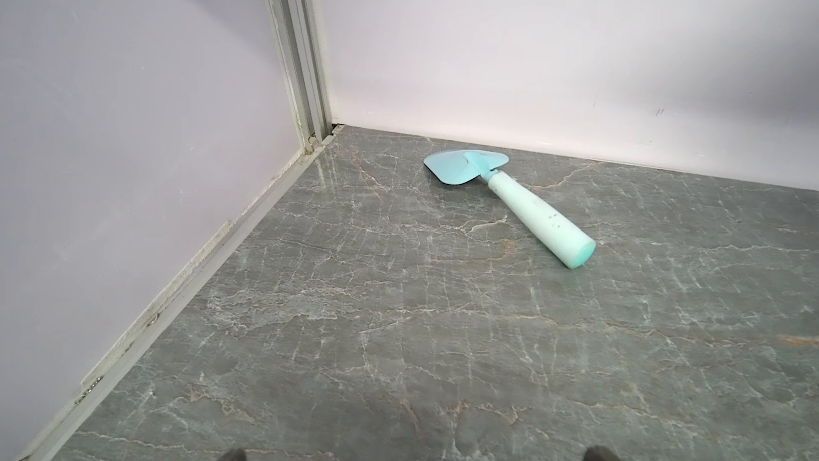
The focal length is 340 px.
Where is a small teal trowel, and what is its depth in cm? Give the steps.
Position in the image: (457, 167)
Edges: (447, 150), (594, 249)
Span in pixels = √((594 − 447)² + (249 − 150)²) = 177 px
True span ≈ 16.3 cm
Distance = focal length × true span ÷ span in pixels = 340 × 16.3 ÷ 177 = 31.3 cm
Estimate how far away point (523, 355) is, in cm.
21.8
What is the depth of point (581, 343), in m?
0.223
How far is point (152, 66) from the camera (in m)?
0.258
